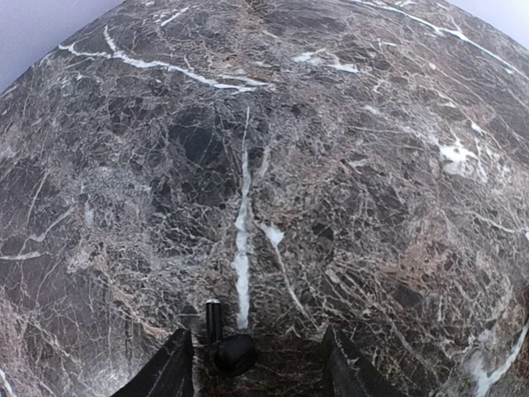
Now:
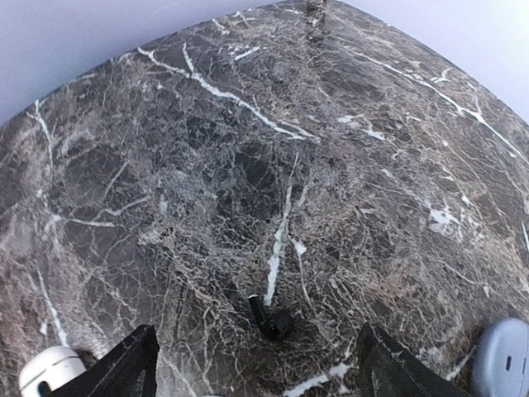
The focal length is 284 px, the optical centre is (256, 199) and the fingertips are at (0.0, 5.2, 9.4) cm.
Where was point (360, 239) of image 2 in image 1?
[358, 204]
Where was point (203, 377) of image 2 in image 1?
out of view
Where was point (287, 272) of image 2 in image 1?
[262, 274]
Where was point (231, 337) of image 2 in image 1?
[203, 382]
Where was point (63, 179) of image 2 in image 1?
out of view
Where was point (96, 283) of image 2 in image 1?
[33, 332]
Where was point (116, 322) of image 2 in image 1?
[63, 378]
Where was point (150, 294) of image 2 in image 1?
[91, 337]
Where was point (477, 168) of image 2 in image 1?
[477, 89]
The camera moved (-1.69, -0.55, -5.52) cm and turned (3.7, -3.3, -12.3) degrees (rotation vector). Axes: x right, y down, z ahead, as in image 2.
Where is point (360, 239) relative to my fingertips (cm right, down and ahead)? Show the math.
Match in image 1: (358, 204)
Lens distortion: too large to triangulate
Depth: about 17.5 cm
Right of the camera: about 6.8 cm
Down from the camera: about 2.6 cm
Offset = (right, down, depth) - fingertips = (6.8, 2.6, 17.5) - (0.0, 5.2, 9.4) = (6.8, -2.6, 8.1) cm
If I closed now, would that point be between the fingertips? no
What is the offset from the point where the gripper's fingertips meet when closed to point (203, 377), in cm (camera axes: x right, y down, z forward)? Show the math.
Match in image 1: out of view, so can't triangulate
Depth: about 13.5 cm
Right of the camera: about -3.0 cm
Down from the camera: about 9.9 cm
Offset = (right, down, depth) - fingertips = (-3.0, 9.9, 13.5) - (0.0, 5.2, 9.4) = (-3.0, 4.7, 4.1) cm
If I closed now, would that point be between the fingertips? no
